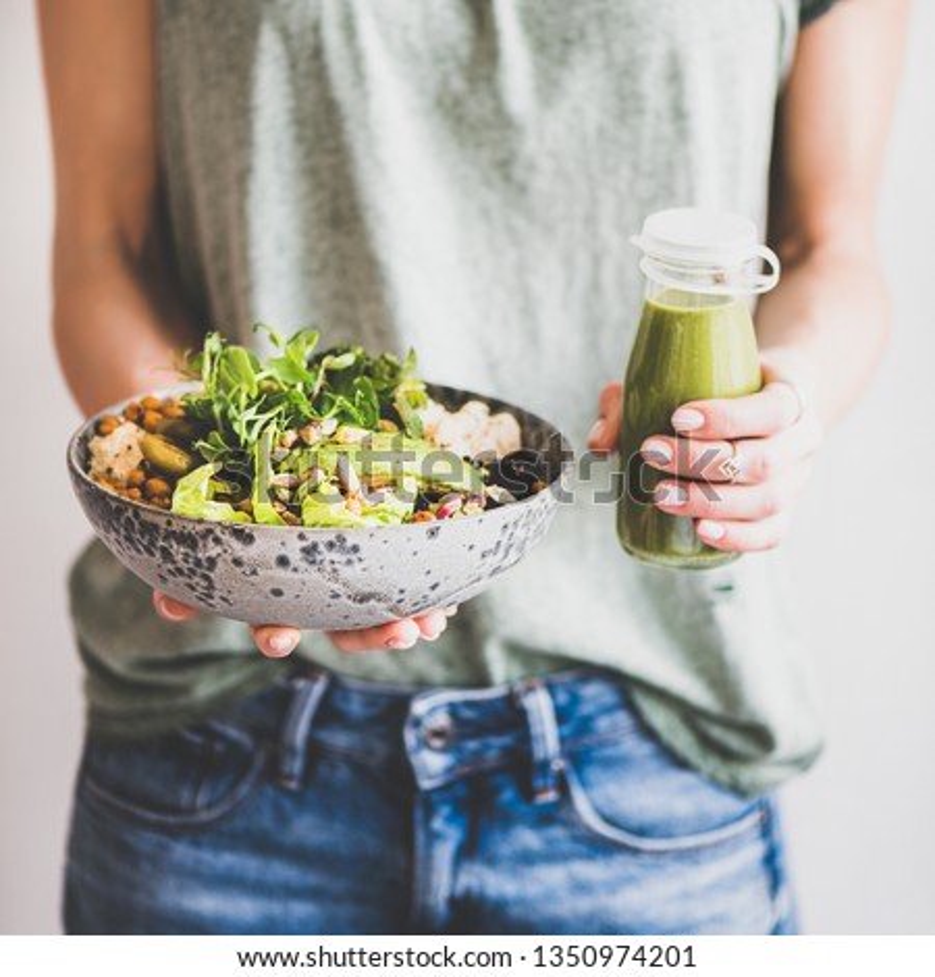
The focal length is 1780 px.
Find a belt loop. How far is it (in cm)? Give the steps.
Location: (543, 741)
Endpoints: (535, 680), (549, 803)
Size in pixels = sqrt((549 - 535)^2 + (803 - 680)^2) = 124 px
Real size: about 6.3 cm
Depth = focal length * real size / size in pixels = 1780 * 6.3 / 124 = 90.4 cm
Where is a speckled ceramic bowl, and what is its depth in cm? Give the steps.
Location: (323, 553)
Endpoints: (115, 553), (543, 533)
Size in pixels = sqrt((543 - 115)^2 + (553 - 533)^2) = 428 px
Real size: about 17.6 cm
Depth = focal length * real size / size in pixels = 1780 * 17.6 / 428 = 73.2 cm
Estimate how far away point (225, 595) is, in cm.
73.7
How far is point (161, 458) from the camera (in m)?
0.773
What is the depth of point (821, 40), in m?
0.915
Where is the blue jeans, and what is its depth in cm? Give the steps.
Location: (420, 822)
Endpoints: (77, 815), (776, 822)
Size in pixels = sqrt((776 - 77)^2 + (822 - 815)^2) = 699 px
Real size: about 36.4 cm
Depth = focal length * real size / size in pixels = 1780 * 36.4 / 699 = 92.7 cm
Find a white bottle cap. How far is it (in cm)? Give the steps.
Location: (707, 248)
Endpoints: (640, 233), (778, 267)
Size in pixels = sqrt((778 - 640)^2 + (267 - 233)^2) = 142 px
Real size: about 6.2 cm
Depth = focal length * real size / size in pixels = 1780 * 6.2 / 142 = 77.7 cm
